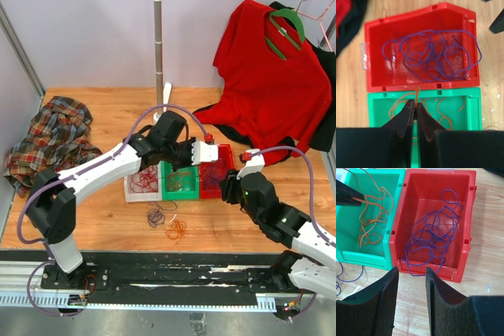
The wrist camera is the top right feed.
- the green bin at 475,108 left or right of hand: right
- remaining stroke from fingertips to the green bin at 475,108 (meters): 0.043
